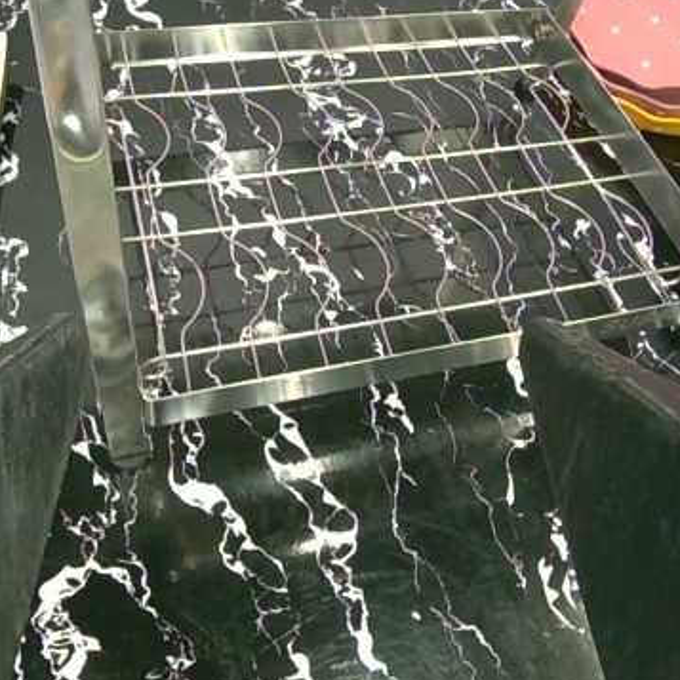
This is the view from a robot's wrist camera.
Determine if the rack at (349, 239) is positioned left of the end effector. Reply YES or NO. NO.
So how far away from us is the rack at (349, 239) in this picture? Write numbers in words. Five hundred twenty-six millimetres.
